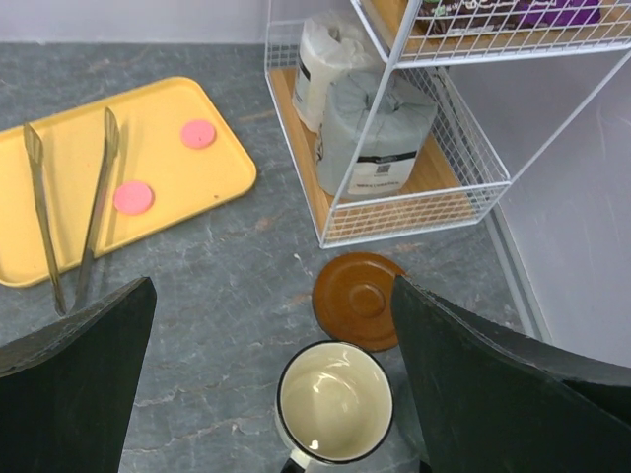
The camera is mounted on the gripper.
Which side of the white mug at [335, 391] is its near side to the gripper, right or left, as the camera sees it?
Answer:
left
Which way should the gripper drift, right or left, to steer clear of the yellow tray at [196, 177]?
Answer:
right
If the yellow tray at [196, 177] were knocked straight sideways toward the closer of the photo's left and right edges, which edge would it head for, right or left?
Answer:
left
